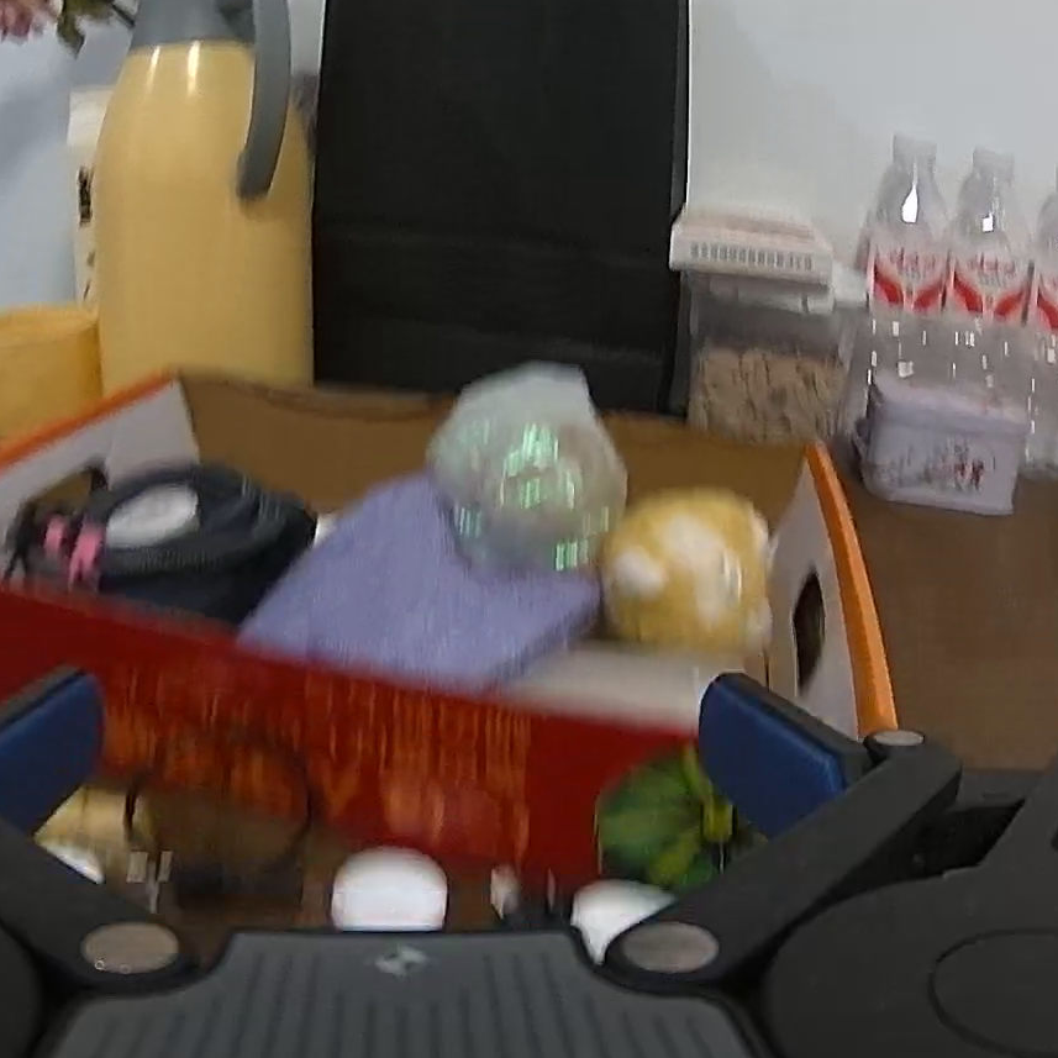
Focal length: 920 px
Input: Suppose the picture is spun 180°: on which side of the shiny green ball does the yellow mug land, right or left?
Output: right
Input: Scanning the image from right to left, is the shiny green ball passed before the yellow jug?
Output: yes
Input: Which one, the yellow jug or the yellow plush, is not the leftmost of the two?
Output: the yellow plush
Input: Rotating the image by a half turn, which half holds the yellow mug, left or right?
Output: right
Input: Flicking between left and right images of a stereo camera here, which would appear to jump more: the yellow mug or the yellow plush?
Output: the yellow plush
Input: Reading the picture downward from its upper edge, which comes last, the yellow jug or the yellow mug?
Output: the yellow mug
